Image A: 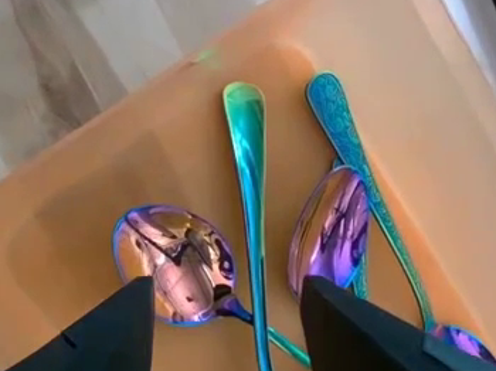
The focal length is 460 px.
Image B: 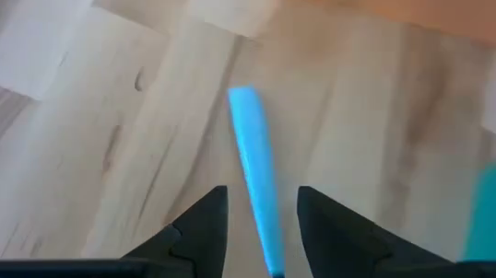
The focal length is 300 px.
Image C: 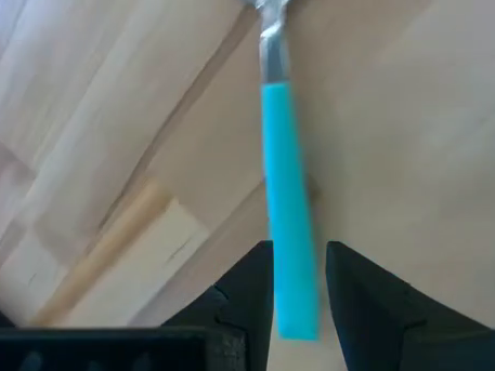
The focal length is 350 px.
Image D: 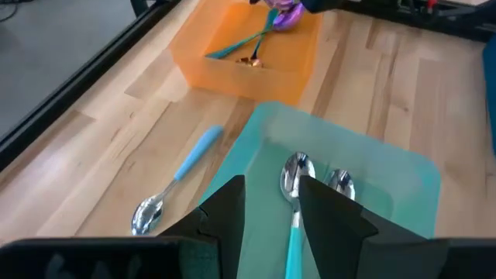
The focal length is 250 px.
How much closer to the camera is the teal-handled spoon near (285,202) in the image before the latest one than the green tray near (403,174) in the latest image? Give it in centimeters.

12.0 cm.

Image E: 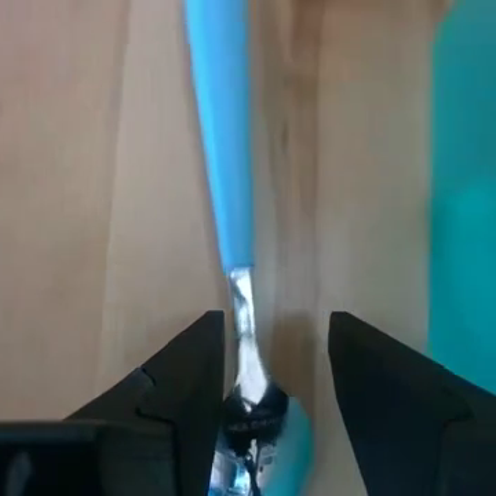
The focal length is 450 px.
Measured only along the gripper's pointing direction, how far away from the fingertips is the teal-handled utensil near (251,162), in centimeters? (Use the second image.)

Roughly 3.3 cm.

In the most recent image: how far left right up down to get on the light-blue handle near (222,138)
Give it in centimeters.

Left 1.4 cm and up 4.4 cm.

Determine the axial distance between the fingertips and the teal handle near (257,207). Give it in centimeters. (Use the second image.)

Roughly 2.3 cm.

